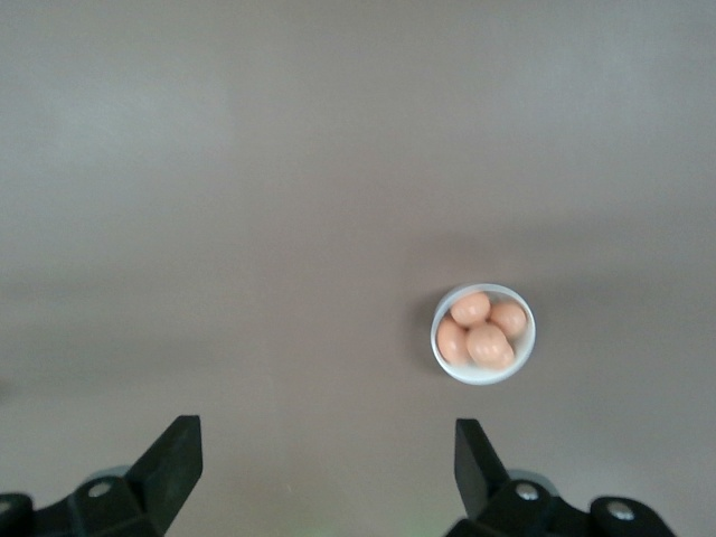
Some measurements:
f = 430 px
How far must the fingertips go to be at the orange-brown egg at x=471, y=310? Measure in inches. 13.4 inches.
Sideways, where's the bowl at x=471, y=374 compared to the fingertips? Measure in inches. Right by 5.6 inches.
how far do I still have to push forward to be even with the bowl at x=471, y=374
Measure in inches. 12.8 inches.
